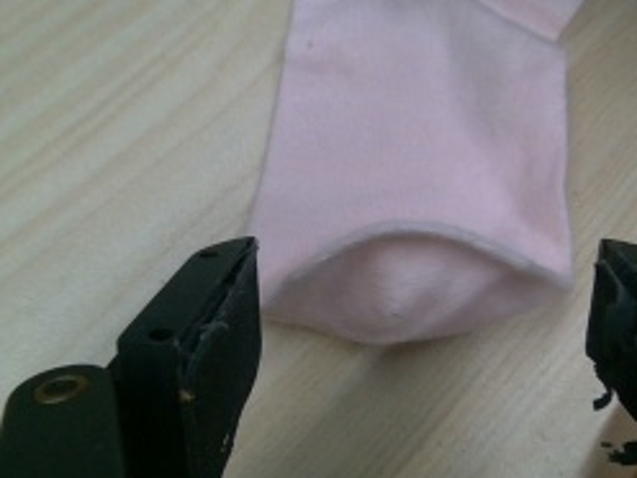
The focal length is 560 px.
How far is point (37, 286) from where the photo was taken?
0.142m

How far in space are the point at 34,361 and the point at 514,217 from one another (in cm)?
12.4

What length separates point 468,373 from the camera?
135mm

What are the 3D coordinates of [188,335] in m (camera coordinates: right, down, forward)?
(-0.016, 0.012, 0.072)

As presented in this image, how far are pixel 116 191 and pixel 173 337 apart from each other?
90mm

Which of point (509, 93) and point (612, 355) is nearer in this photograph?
point (612, 355)

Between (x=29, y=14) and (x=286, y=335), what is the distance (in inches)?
4.60

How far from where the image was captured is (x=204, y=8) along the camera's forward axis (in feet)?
0.550

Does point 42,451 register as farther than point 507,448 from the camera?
No

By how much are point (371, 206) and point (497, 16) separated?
0.076m

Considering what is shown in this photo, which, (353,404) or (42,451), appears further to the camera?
(353,404)

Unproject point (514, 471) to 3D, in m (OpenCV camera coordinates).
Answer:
(0.047, 0.056, 0.128)

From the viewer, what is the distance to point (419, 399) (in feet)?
0.437

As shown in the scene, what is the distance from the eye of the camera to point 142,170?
15.2 centimetres

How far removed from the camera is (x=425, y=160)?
0.495 ft

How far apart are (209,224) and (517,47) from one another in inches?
4.13

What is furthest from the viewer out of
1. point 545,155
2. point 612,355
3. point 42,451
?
point 545,155

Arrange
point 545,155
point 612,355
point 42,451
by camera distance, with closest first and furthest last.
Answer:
point 42,451 < point 612,355 < point 545,155

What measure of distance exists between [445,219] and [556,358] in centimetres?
4.5

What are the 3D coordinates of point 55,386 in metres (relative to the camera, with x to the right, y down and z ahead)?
(-0.032, 0.018, 0.071)

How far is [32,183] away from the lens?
0.494 ft

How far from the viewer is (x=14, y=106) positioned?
15.7 centimetres

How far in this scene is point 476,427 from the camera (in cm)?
13.1
